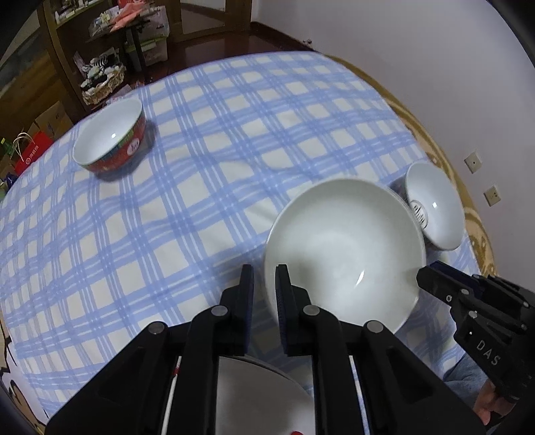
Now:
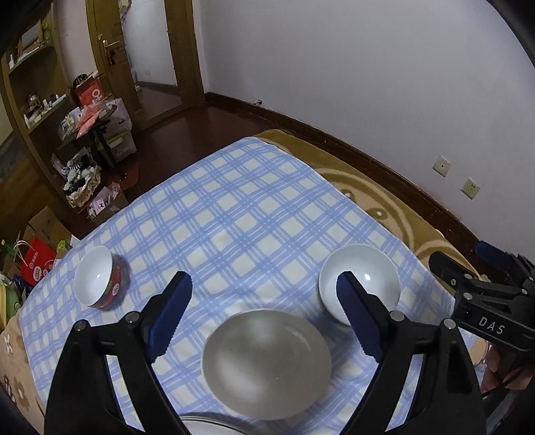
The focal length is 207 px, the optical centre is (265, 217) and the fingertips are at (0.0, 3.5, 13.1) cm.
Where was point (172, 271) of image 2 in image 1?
[217, 138]
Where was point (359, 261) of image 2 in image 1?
[429, 186]
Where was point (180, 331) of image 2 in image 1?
[214, 210]
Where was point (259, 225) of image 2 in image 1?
[332, 117]
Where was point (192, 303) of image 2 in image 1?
[243, 174]
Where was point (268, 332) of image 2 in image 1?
[342, 230]
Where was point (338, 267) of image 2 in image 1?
[413, 182]
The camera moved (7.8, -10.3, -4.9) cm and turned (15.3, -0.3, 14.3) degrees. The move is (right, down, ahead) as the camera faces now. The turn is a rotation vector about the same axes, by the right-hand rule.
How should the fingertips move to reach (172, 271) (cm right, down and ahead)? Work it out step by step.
Match in image 1: (217, 138)
Lens distortion: too large to triangulate
Estimated depth ≈ 30.1 cm
Right of the camera ≈ -14.9 cm
Down from the camera ≈ 8.7 cm
Offset = (right, down, depth) − fingertips = (-14.9, 8.7, 30.1) − (0.0, 3.5, 13.1) = (-14.9, 5.2, 17.0) cm
Between the fingers? no
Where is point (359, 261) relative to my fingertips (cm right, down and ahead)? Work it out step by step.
Match in image 1: (429, 186)
Lens distortion: too large to triangulate
Estimated depth ≈ 27.2 cm
Right of the camera ≈ 13.7 cm
Down from the camera ≈ 6.3 cm
Offset = (right, down, depth) − fingertips = (13.7, 6.3, 27.2) − (0.0, 3.5, 13.1) = (13.7, 2.8, 14.1) cm
Between the fingers? no
